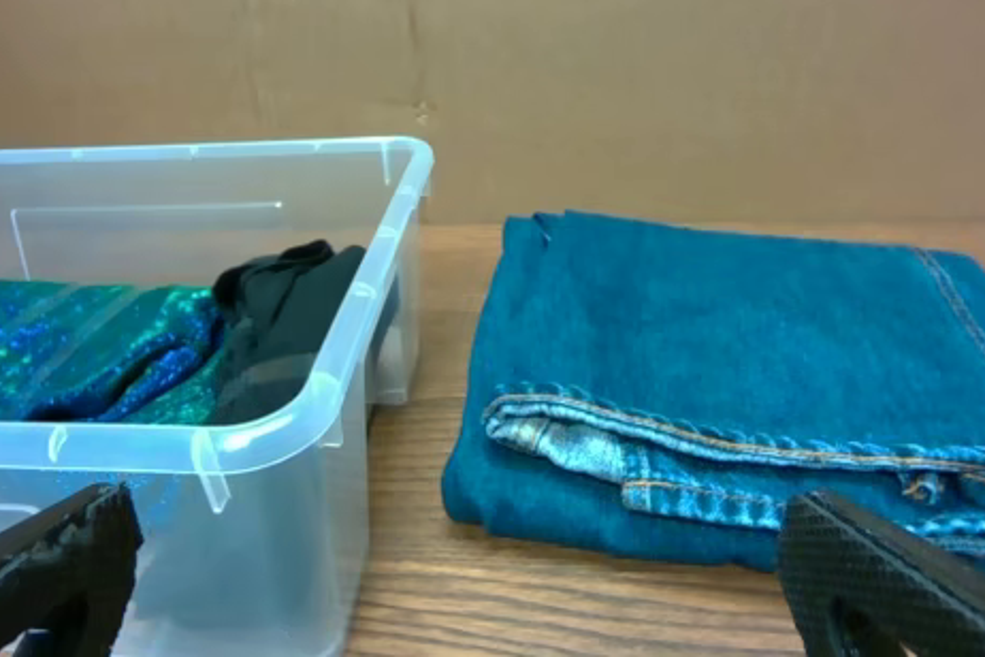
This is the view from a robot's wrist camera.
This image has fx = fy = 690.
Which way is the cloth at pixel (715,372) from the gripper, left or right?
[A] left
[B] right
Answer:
B
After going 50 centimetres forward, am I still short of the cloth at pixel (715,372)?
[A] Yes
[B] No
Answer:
B
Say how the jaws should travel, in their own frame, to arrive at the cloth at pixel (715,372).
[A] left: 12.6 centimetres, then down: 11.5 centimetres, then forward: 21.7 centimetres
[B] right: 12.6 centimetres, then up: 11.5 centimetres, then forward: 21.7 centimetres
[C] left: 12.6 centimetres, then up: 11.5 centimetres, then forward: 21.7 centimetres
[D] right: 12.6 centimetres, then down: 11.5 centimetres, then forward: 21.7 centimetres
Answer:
D
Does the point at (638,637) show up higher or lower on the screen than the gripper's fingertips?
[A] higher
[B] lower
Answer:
B
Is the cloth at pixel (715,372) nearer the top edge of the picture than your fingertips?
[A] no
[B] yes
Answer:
B
